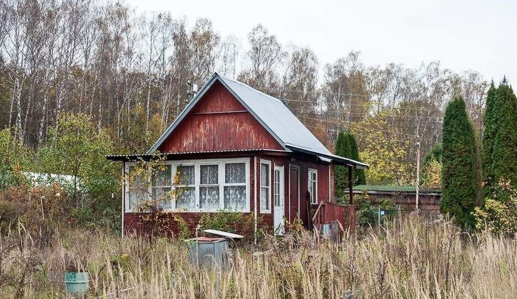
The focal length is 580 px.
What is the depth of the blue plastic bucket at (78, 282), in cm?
713.7
